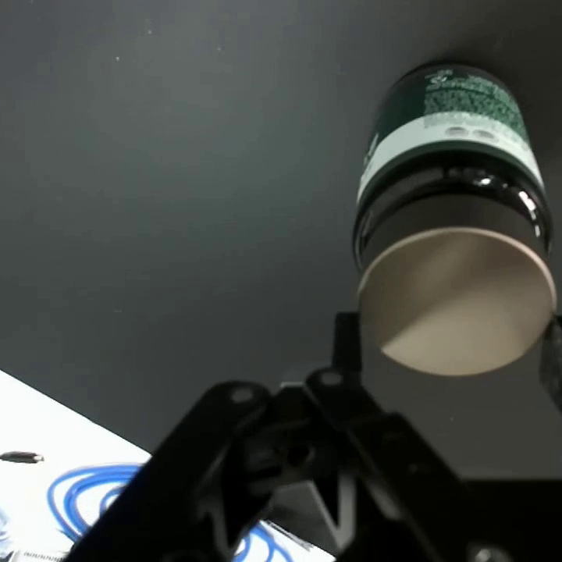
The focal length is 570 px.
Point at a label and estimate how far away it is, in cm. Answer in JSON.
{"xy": [471, 101], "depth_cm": 19.6}
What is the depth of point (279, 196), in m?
0.279
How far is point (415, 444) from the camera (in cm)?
9.5
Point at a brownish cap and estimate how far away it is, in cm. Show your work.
Location: (460, 304)
Edge pixels: (359, 285), (554, 285)
Apparent size = 554 - 359 = 195 px
Physical size ≈ 5.2 cm
Depth = focal length * physical size / apparent size = 570 * 5.2 / 195 = 15.2 cm
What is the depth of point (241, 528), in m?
0.112
